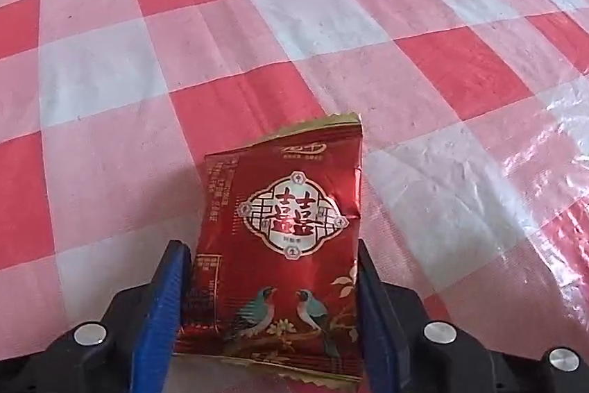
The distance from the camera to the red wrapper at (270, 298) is 10.2 cm.
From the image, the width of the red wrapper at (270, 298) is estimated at 4.3 cm.
